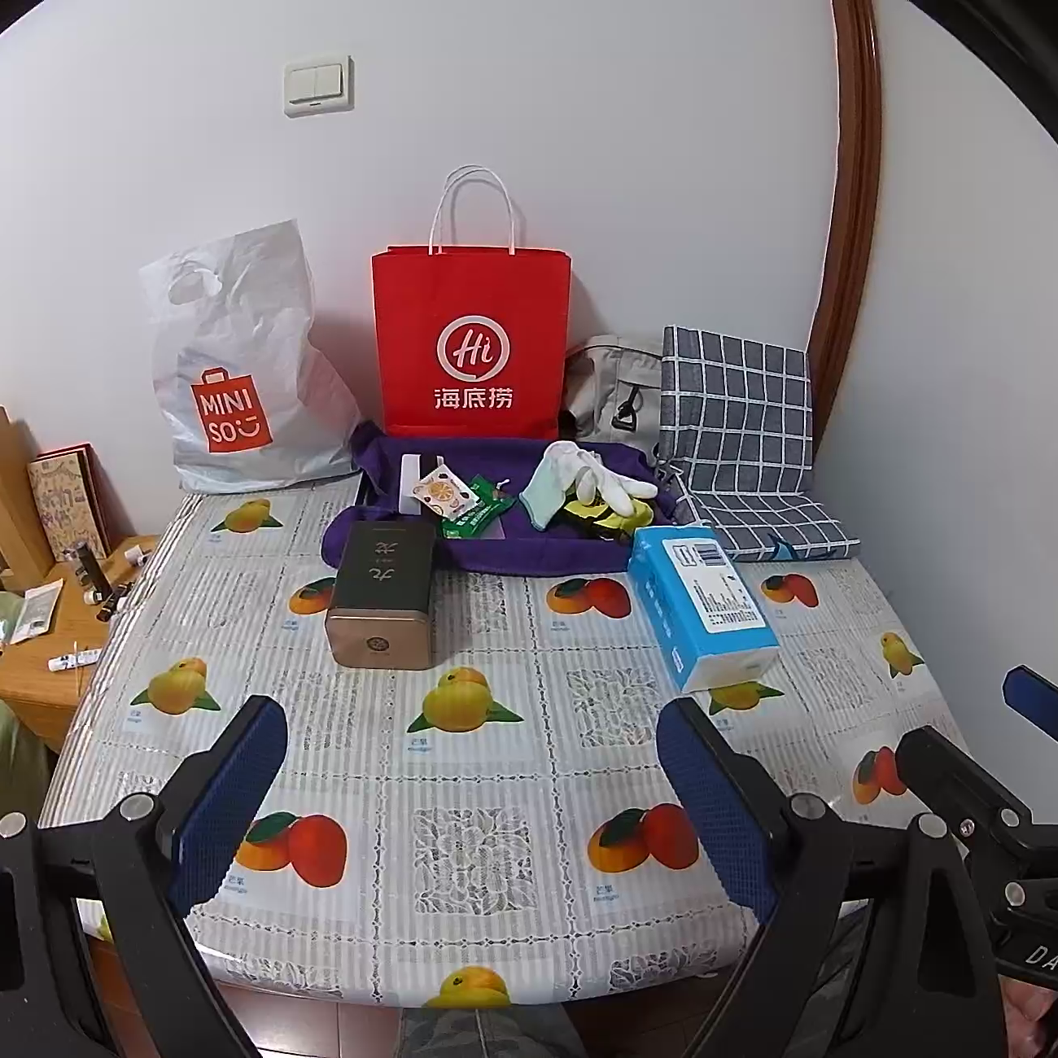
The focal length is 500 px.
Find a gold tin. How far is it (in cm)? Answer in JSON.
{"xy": [383, 595], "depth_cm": 38.3}
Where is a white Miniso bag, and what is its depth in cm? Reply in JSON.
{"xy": [237, 367], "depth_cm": 45.3}
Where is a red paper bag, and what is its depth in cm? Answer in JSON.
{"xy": [473, 334], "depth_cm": 54.0}
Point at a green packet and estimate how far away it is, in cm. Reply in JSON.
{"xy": [477, 518], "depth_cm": 53.1}
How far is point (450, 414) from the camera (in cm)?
60.8
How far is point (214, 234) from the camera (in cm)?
50.6
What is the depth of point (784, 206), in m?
0.51
